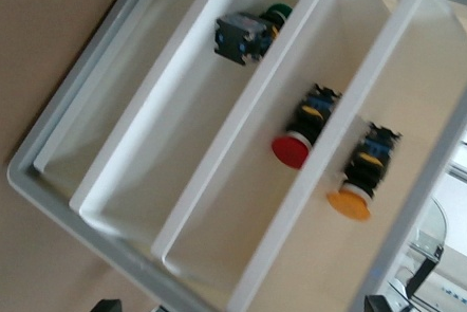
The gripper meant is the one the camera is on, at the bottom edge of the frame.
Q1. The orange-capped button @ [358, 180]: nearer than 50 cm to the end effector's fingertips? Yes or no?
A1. yes

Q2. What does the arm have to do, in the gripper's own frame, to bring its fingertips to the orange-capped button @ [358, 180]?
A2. 8.4 cm right; 2.2 cm up; 18.8 cm forward

